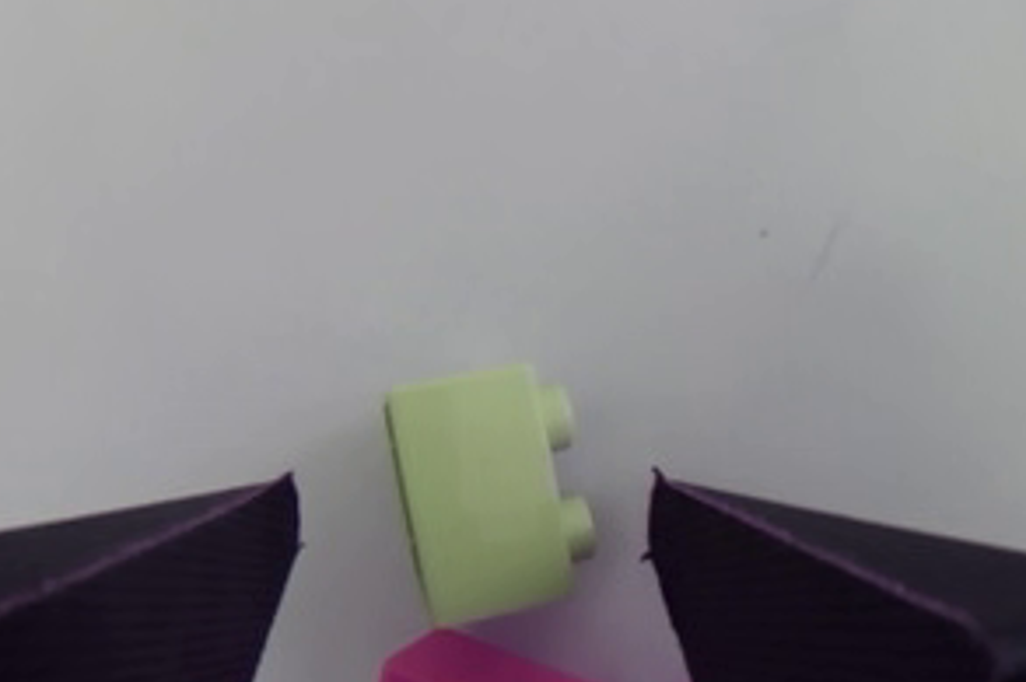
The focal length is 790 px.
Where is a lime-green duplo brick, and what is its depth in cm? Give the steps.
Pixel: (484, 421)
Edges: (471, 376), (516, 610)
Size in pixels = √((516 − 471)² + (610 − 376)²) = 238 px
Actual size ≈ 3.1 cm
Distance from the camera = focal length × actual size ÷ size in pixels = 790 × 3.1 ÷ 238 = 10.3 cm
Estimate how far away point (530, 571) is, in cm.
9.5
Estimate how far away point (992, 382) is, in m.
0.096
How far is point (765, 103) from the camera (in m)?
0.113
